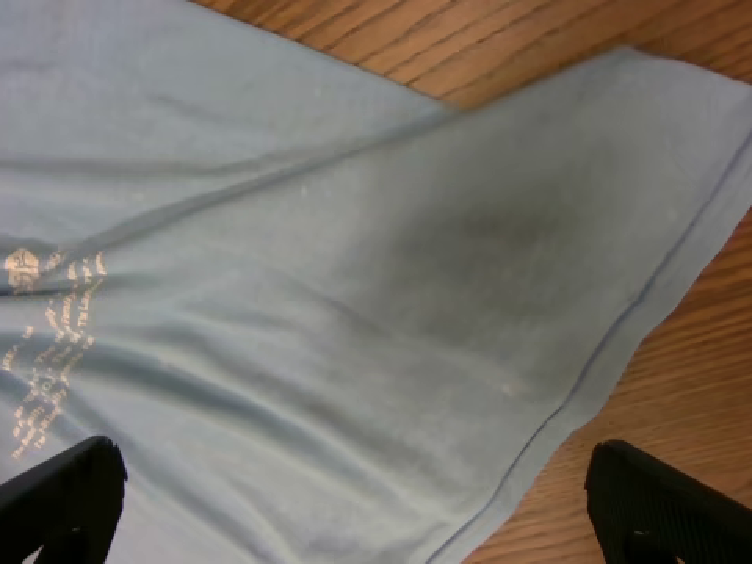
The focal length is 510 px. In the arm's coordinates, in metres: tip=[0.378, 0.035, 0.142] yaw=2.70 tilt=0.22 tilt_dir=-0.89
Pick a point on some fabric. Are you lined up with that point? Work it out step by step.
Fabric: pixel (281, 273)
Spot straight below the gripper: (421, 251)
Gap right in the image ≈ -0.069 m
Gap up in the image ≈ -0.016 m
Image right, in the arm's axes = (cos(yaw), sin(yaw)) = (cos(2.70), sin(2.70)) = (-0.904, 0.427)
Image up, in the arm's axes = (-sin(yaw), cos(yaw)) = (-0.427, -0.904)
Move = gap right × image right + gap up × image up = -0.069 × (-0.904, 0.427) + (-0.016) × (-0.427, -0.904) = (0.069, -0.015) m
Target = tip + move = (0.378, 0.035) + (0.069, -0.015) = (0.447, 0.020) m
Distance to move = √(0.069² + (-0.015)²) = 0.071 m
Lined up (within 0.02 m)? 0.071 ≥ 0.02, so no
